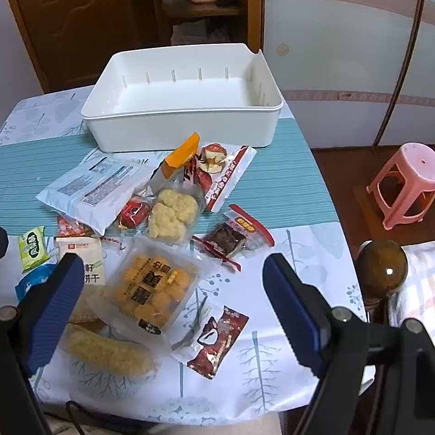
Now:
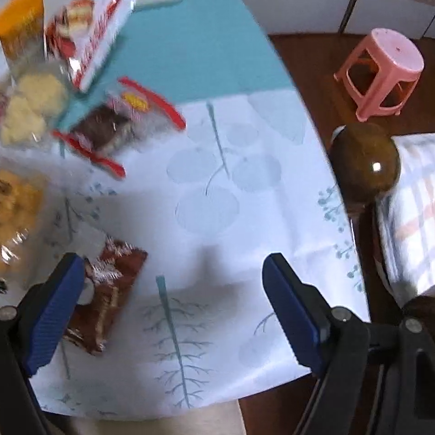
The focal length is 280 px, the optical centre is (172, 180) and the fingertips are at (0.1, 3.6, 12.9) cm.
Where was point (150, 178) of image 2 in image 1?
[252, 274]
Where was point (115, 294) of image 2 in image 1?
[229, 339]
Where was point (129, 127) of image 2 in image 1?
[243, 242]
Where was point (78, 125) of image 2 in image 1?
[212, 235]
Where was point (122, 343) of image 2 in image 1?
[226, 371]
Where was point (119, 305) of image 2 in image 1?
[230, 347]
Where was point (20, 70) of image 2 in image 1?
[164, 186]
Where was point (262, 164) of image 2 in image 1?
[317, 270]
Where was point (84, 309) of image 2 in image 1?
[208, 348]
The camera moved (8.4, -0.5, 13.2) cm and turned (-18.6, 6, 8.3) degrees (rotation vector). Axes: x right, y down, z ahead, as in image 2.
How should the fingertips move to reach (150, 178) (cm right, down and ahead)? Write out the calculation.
Match in image 1: (252, 274)
Lens distortion: too large to triangulate
Depth by eye ≈ 20.4 cm
Right of the camera = (x - centre x) * depth / focal length = (150 - 172) * 20.4 / 280 = -1.6 cm
Down from the camera = (y - centre y) * depth / focal length = (178 - 180) * 20.4 / 280 = -0.1 cm
From the fingertips = (right, down, depth) - fingertips = (-1.6, -0.1, 20.4) - (0.1, 3.6, 12.9) = (-1.7, -3.7, 7.5) cm
Between the fingers? no
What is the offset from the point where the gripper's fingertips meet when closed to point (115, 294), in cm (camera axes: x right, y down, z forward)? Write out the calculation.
Match in image 1: (229, 339)
Lens distortion: too large to triangulate
Depth by eye ≈ 16.7 cm
Right of the camera ≈ -3.7 cm
Down from the camera ≈ 7.3 cm
From the fingertips = (right, down, depth) - fingertips = (-3.7, 7.3, 16.7) - (0.1, 3.6, 12.9) = (-3.8, 3.7, 3.8) cm
Between the fingers? no
